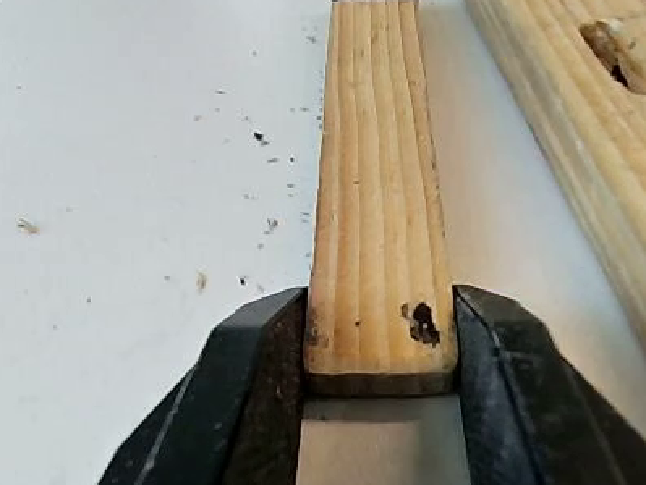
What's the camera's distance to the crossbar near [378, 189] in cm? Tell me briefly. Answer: Depth: 10.9 cm.
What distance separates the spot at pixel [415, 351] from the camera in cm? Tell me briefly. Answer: It's roughly 8.4 cm from the lens.
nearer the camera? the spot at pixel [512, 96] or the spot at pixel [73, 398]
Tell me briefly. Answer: The spot at pixel [73, 398] is closer.
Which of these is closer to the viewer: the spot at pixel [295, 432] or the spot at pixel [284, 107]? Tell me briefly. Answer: The nearer one is the spot at pixel [295, 432].
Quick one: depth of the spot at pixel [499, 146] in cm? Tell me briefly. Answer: 13.6 cm, roughly.
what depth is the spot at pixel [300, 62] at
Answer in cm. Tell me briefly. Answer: Maybe 16.5 cm.
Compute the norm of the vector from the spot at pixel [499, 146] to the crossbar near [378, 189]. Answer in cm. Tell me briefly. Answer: About 4.8 cm, straight-line.
